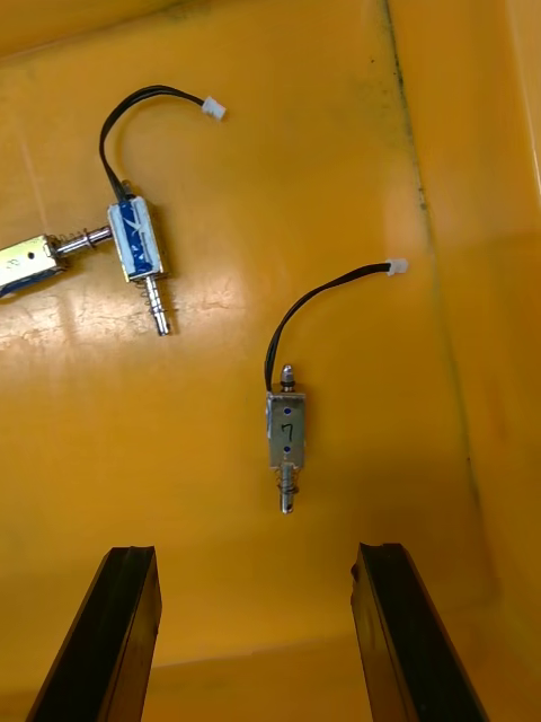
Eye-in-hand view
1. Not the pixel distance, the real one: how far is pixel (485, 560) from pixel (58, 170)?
23.9 cm
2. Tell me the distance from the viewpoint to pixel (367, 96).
17.0 cm
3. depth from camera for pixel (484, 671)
16.5 cm
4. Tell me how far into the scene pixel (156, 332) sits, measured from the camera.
18.2 cm
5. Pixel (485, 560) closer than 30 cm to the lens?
yes
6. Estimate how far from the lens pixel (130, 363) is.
18.4 cm
